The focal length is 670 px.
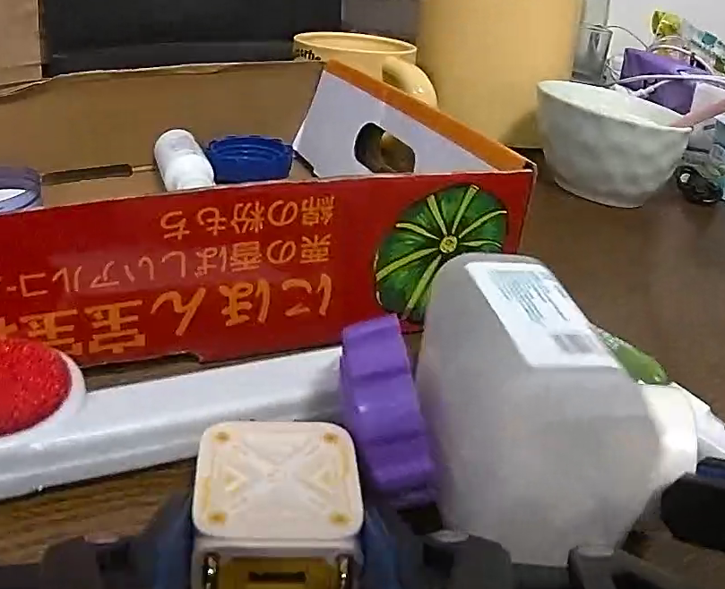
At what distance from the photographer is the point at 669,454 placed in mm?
155

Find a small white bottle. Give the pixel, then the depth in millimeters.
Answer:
(183, 158), 360 millimeters

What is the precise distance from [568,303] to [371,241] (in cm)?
8.6

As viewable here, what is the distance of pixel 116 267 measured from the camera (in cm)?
20.4

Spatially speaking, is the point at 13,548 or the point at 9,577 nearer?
the point at 9,577

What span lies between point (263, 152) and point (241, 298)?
0.645 feet

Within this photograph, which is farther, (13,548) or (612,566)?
(13,548)

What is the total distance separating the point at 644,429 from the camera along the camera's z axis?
143 mm

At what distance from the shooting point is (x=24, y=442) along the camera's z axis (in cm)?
16.2

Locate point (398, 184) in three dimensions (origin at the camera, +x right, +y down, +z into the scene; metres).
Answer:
(0.013, -0.038, 0.232)

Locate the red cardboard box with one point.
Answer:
[12,303]

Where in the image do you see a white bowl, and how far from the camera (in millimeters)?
(609, 141), 413 millimeters

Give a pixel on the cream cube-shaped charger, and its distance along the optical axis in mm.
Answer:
[277, 509], 136 mm

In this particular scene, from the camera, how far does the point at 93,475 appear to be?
175mm

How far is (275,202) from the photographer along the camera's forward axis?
0.709 feet

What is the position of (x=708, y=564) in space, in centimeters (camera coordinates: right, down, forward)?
(11.1, 8.1, 17.8)

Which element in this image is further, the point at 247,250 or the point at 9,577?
the point at 247,250

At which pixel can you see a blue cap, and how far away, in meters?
[250,158], 0.395 meters

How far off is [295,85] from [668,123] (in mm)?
274

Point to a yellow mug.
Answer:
(372, 61)

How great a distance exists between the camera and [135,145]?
404 millimetres

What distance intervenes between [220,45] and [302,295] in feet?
1.239

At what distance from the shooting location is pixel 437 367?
0.177 meters
